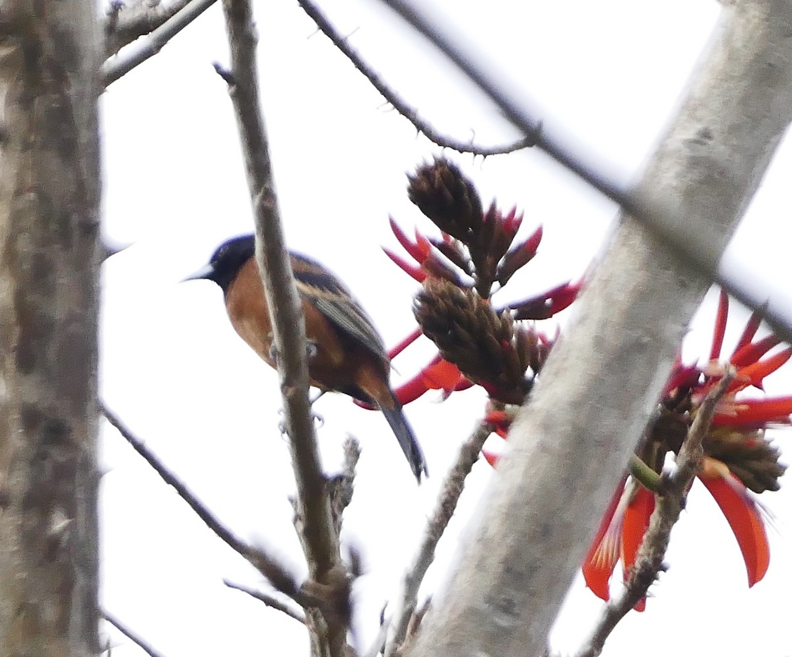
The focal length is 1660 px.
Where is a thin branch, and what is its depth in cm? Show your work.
Pixel: (660, 519)
Edges: (596, 654), (729, 367)
Apparent size = sqrt((729 - 596)^2 + (654 - 367)^2) = 316 px
True size: about 14.6 cm
Distance = focal length * true size / apparent size = 1660 * 14.6 / 316 = 76.7 cm
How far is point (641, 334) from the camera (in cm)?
68.4
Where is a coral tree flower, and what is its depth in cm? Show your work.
Pixel: (721, 461)
Edges: (606, 599), (775, 337)
Apparent size = sqrt((775 - 606)^2 + (599 - 337)^2) = 312 px
True size: about 15.4 cm
Distance = focal length * true size / apparent size = 1660 * 15.4 / 312 = 81.9 cm
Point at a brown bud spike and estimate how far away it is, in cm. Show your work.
Pixel: (472, 337)
Edges: (424, 283), (524, 394)
Apparent size = sqrt((524 - 424)^2 + (394 - 283)^2) = 149 px
True size: about 7.3 cm
Distance = focal length * true size / apparent size = 1660 * 7.3 / 149 = 81.3 cm
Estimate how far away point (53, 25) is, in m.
0.743
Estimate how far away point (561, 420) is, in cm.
67.4
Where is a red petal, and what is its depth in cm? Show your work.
Pixel: (594, 559)
Edges: (594, 593), (622, 477)
Apparent size = sqrt((622 - 594)^2 + (593 - 477)^2) = 119 px
True size: about 6.1 cm
Distance = focal length * true size / apparent size = 1660 * 6.1 / 119 = 85.1 cm
